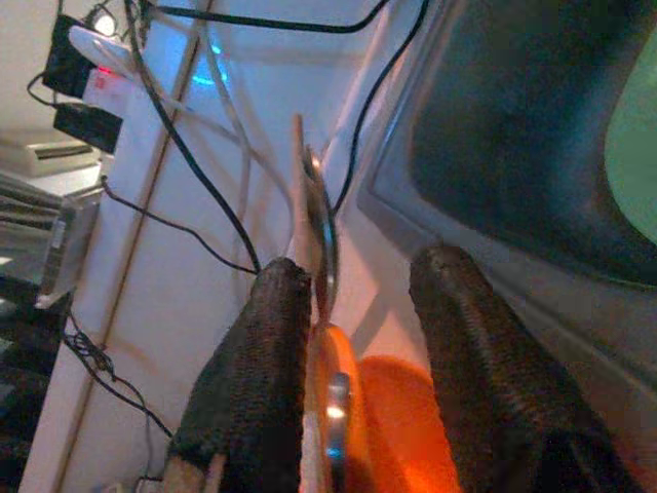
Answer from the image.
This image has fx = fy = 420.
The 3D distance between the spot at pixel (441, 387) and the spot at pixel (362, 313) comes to 21.7 cm.
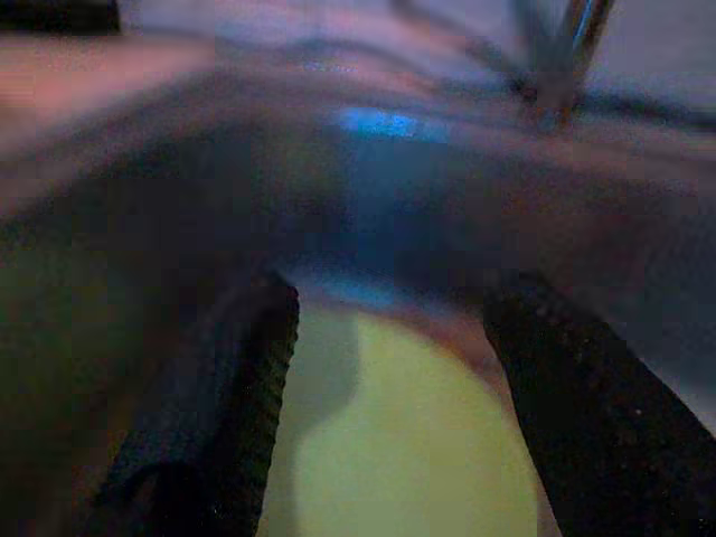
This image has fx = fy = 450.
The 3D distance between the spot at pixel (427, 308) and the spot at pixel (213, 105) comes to 22.5 cm.
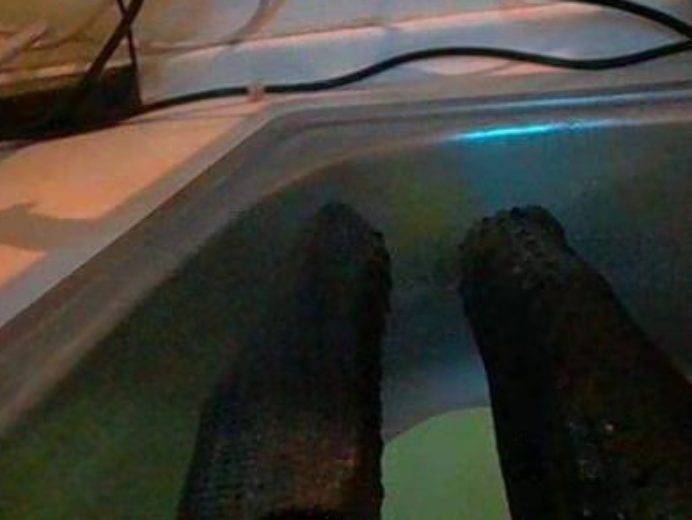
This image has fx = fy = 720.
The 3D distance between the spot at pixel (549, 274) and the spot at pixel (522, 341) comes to 0.8 cm.
